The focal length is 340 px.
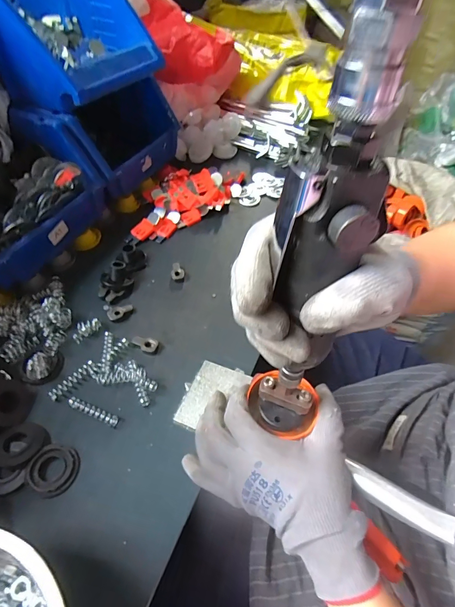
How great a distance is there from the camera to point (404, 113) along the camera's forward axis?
41.25 inches

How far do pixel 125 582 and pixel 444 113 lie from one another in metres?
1.25

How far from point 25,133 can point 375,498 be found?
0.56 meters

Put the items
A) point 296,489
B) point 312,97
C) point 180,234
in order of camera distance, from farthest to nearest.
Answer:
point 312,97
point 180,234
point 296,489

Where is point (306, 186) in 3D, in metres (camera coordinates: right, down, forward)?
(0.031, -0.046, 0.134)

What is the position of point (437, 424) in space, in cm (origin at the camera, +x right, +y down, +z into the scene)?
(23.5, 13.6, 38.2)

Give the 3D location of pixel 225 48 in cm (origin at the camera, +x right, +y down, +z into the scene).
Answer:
(-0.3, -45.9, 61.6)

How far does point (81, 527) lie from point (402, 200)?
32.10 inches

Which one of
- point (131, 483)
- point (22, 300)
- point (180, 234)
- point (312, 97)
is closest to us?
point (131, 483)

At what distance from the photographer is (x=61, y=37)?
495 millimetres

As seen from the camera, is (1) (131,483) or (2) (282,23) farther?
(2) (282,23)

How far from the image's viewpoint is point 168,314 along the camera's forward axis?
0.43m

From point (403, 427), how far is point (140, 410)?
328 mm

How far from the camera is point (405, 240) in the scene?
1.942ft

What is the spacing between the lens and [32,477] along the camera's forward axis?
0.30m

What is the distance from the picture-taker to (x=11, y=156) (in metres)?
0.44

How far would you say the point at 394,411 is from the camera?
456 millimetres

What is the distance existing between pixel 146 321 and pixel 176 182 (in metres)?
0.28

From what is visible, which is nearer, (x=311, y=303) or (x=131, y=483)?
(x=311, y=303)

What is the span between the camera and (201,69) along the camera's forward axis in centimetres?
62.9

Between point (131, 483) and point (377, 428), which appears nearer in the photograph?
point (131, 483)

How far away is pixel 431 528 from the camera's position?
0.23m

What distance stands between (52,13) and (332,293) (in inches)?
25.22
